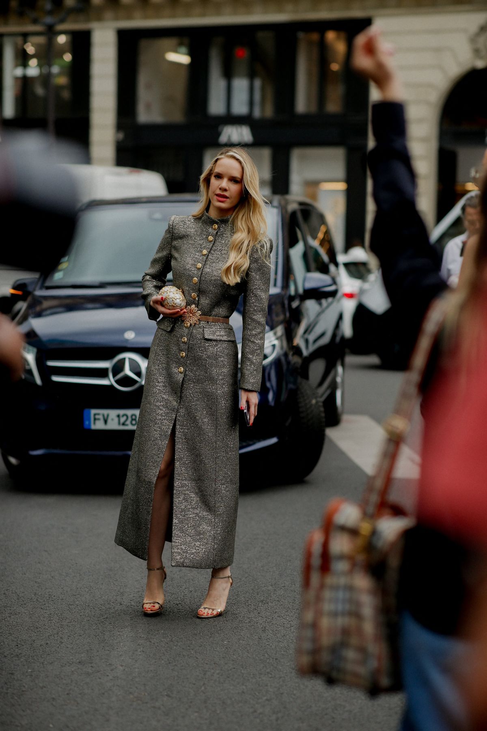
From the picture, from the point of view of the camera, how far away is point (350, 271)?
1741 cm

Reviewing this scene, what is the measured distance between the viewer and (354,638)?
1.81 meters

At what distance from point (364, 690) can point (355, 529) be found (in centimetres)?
28

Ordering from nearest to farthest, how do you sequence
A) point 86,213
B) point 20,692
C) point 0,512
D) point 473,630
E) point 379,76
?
1. point 473,630
2. point 379,76
3. point 20,692
4. point 0,512
5. point 86,213

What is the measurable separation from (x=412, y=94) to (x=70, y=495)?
2158cm

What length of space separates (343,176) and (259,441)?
2138cm

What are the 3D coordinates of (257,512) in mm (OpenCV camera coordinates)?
(77, 832, 6141)

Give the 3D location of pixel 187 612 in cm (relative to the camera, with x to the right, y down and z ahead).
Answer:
(-23, 100, 438)

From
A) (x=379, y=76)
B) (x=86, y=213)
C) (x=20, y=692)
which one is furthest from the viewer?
(x=86, y=213)

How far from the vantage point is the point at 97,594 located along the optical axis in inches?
179

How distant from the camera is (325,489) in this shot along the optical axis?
6.80 metres

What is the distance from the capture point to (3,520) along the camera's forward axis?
590 centimetres

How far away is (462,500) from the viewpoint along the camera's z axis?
64.2 inches

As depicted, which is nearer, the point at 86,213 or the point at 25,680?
the point at 25,680

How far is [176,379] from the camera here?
14.0ft

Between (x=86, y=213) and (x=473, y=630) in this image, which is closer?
(x=473, y=630)

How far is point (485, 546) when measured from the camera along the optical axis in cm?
164

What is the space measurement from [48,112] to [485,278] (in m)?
26.4

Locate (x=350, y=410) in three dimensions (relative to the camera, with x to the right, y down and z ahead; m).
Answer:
(1.05, 0.44, 10.55)

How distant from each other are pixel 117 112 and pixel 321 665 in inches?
1108

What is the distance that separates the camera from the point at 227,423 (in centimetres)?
432

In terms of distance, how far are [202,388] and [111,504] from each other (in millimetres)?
2265

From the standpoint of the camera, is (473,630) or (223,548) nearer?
(473,630)
